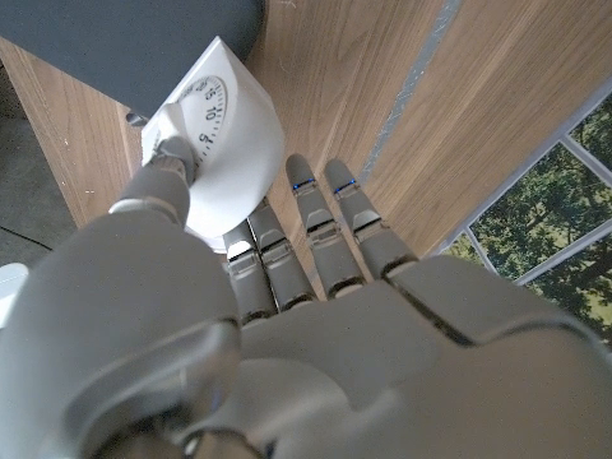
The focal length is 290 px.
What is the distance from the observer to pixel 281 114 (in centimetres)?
38.8

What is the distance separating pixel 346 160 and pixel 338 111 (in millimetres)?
84

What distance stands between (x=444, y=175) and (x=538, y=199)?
0.14 m

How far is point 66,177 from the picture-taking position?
1.328 feet

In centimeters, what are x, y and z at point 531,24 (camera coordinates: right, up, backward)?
(25.6, 21.7, -36.4)

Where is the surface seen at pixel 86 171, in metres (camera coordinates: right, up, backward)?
(-0.335, 0.082, -0.404)

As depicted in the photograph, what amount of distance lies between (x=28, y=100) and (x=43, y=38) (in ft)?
0.51

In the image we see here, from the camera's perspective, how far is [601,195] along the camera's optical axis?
433 mm

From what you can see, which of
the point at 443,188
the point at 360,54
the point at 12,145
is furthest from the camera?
the point at 12,145

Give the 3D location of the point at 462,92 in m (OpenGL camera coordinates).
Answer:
(0.208, 0.170, -0.414)

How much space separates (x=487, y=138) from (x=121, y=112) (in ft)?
1.75

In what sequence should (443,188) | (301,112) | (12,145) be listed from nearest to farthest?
(301,112), (443,188), (12,145)

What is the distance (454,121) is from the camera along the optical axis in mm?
448

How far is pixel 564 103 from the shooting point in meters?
0.46

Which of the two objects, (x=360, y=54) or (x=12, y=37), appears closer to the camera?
(x=12, y=37)

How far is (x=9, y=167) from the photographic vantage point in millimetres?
1051

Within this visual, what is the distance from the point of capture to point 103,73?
0.818 ft

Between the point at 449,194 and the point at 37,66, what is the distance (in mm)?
642

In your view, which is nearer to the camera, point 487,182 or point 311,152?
point 311,152

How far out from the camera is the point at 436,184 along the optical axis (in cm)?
54.3

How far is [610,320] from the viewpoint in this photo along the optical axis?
42.0cm

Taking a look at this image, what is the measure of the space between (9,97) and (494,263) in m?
1.85

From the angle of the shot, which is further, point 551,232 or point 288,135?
point 551,232
